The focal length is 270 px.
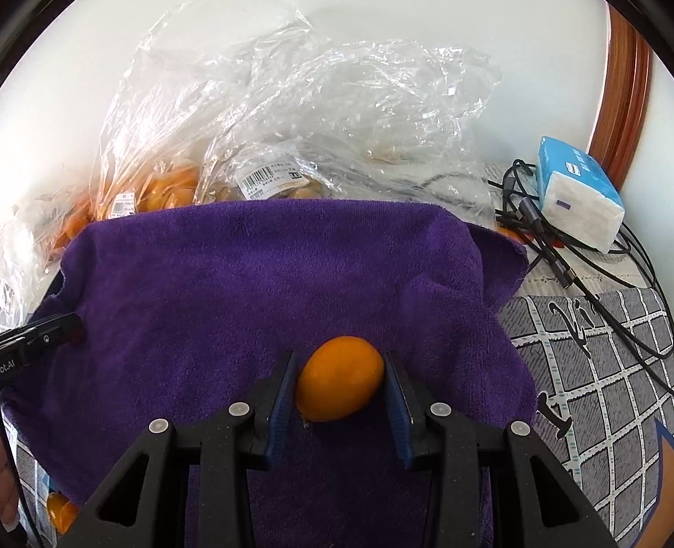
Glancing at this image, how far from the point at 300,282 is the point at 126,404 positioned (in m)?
0.14

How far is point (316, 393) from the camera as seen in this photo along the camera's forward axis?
97 millimetres

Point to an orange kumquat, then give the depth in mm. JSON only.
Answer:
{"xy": [341, 377], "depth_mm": 97}

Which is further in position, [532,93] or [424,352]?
[532,93]

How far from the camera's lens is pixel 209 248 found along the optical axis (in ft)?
0.60

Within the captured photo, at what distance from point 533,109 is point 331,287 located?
0.35 meters

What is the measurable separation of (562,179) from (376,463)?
10.05 inches

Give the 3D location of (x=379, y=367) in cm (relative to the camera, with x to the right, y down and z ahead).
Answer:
(1.7, 3.7, 10.3)

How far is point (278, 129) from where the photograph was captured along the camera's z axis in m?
0.21

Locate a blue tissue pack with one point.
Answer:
(577,194)

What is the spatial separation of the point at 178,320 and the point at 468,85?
29.2 cm

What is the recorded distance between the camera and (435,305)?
0.393 ft

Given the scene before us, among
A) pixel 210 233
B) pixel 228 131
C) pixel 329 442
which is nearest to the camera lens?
pixel 329 442

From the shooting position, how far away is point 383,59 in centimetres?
15.9

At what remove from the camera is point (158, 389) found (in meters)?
0.12

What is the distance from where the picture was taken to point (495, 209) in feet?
0.70

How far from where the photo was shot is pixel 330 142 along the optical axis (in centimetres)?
20.9

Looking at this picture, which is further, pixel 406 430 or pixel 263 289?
pixel 263 289

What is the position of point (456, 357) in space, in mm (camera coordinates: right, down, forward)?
(50, 34, 102)
